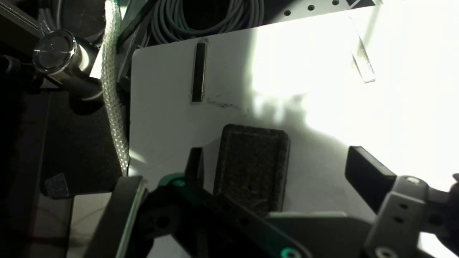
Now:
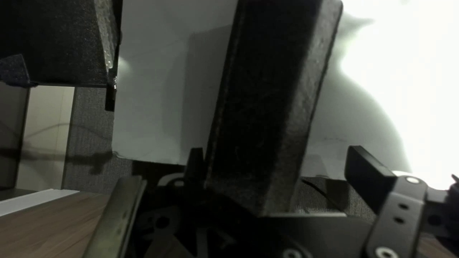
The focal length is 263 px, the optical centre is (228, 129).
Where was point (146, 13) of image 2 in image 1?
[147, 137]
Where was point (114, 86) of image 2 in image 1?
hidden
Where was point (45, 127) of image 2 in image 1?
[89, 213]
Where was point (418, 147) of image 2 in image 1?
hidden
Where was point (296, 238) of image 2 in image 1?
on the gripper
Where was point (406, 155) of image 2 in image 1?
hidden
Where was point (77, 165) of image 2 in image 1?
hidden
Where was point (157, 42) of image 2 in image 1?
[156, 158]
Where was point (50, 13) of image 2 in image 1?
[83, 138]
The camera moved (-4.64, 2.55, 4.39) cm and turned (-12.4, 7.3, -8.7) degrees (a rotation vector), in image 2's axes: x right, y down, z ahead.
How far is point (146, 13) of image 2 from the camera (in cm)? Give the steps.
In image 1: (147, 137)
Lens distortion: small
With the camera's turn undone = (147, 137) rotated by (12.4, -7.3, 8.7) degrees = (110, 63)
Disparity in y = 63 − 13 = 50 px
Pixels from centre = 63 − 129 = -66 px
Depth = (focal length × move down − pixels from centre × move ahead) ÷ disparity = (263 × 2.55 − (-66) × 4.39) ÷ 50 = (670.65 − (-289.74)) ÷ 50 = 960.39 ÷ 50 = 19.2 cm
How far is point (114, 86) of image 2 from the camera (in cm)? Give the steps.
In image 1: hidden, so can't triangulate
Estimated depth ≈ 20.4 cm
